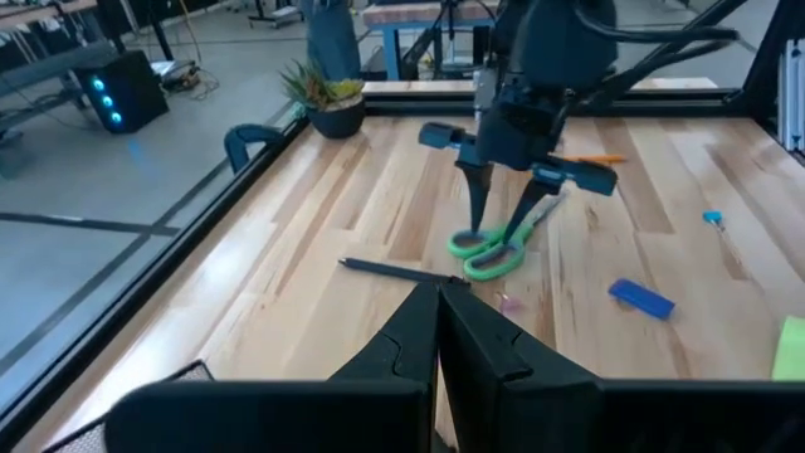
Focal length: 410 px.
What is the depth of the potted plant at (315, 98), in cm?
65.4
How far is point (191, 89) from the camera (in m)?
3.737
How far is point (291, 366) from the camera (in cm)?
34.8
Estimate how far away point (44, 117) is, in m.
3.477
